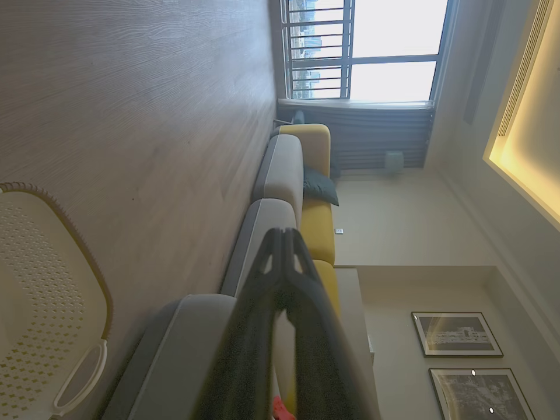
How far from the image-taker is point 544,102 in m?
2.598

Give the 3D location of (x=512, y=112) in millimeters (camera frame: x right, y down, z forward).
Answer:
(2575, -1078, 2962)

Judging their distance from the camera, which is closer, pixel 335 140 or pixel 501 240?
pixel 501 240

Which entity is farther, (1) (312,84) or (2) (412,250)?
(1) (312,84)

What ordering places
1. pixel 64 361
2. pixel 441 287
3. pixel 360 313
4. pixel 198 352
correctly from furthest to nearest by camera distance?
pixel 441 287
pixel 360 313
pixel 198 352
pixel 64 361

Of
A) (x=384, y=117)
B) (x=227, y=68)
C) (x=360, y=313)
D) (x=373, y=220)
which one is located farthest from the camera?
(x=384, y=117)

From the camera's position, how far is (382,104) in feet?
11.486

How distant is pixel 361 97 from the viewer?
4.061 m

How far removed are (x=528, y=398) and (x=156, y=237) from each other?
249.7cm

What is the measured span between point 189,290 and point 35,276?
689 mm

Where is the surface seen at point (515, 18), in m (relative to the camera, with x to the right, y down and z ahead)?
(2.545, -2.072, 2.797)

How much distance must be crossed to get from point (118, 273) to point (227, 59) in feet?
4.503

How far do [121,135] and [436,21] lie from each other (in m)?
4.376

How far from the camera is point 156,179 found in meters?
0.908

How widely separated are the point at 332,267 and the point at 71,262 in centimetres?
199.2

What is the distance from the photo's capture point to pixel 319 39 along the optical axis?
358.4 cm

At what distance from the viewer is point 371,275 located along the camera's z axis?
8.413 ft

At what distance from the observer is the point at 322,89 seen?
3933 millimetres

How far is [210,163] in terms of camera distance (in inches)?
53.70

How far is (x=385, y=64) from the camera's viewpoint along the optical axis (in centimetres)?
383.4

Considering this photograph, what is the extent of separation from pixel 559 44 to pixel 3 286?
13.145 ft

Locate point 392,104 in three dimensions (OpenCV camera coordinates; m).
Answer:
(1.448, -1.375, 3.579)
